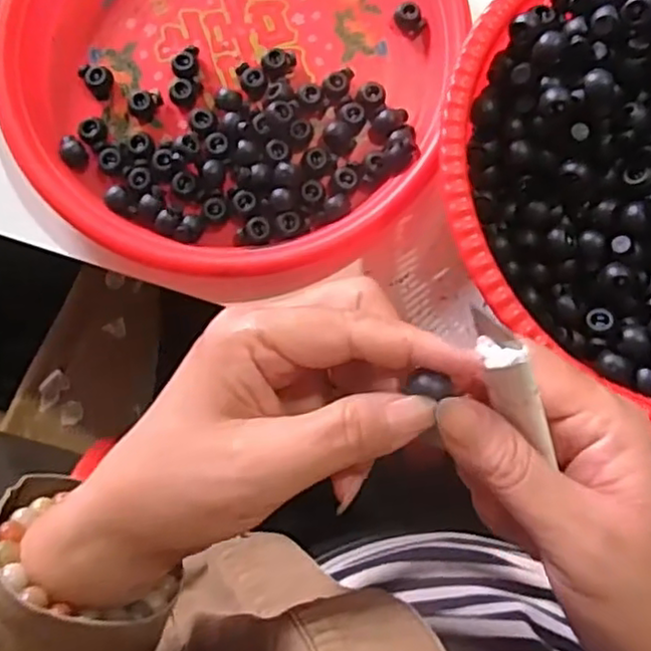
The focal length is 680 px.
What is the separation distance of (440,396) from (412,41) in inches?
9.51

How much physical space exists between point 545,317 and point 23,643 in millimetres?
239

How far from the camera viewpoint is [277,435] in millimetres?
216

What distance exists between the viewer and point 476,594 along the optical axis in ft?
1.09

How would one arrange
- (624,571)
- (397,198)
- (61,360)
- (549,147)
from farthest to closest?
(61,360), (397,198), (549,147), (624,571)

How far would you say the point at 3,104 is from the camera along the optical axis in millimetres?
340

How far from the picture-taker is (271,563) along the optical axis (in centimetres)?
35.3

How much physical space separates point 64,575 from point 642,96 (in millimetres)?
302

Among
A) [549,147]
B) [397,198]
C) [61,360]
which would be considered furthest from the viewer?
[61,360]

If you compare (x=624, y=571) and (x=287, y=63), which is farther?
(x=287, y=63)

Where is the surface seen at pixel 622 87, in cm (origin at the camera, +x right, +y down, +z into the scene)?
(13.2, -10.6, 29.2)

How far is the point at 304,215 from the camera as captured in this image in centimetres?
36.0

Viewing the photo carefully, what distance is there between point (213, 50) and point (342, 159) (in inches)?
3.87

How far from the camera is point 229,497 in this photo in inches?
8.35

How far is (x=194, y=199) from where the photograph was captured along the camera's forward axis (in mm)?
357

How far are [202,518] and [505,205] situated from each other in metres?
0.20

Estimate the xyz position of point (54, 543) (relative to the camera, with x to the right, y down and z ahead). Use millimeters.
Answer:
(-90, 70, 235)

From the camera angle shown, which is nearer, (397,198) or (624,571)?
(624,571)

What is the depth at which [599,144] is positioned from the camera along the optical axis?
0.30 metres

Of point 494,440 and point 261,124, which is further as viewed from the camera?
point 261,124

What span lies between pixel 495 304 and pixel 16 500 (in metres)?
0.20

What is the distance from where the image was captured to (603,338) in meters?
0.32

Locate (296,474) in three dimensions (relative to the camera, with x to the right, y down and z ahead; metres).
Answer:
(-0.009, 0.044, 0.216)
